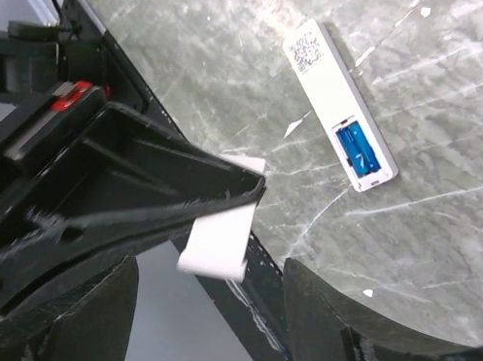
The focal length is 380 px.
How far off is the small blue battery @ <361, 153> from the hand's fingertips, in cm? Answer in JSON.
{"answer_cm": 22.5}

